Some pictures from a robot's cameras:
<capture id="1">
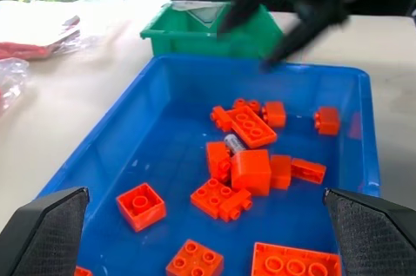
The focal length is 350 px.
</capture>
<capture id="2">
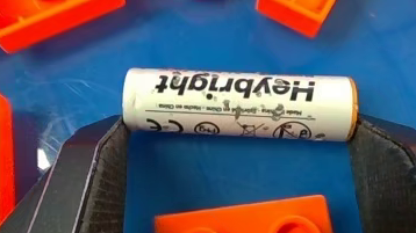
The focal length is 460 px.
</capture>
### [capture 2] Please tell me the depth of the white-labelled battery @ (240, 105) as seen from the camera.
99 millimetres.

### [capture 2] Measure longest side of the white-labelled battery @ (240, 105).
Maybe 50 millimetres.

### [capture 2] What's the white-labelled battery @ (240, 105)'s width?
14 millimetres, roughly.

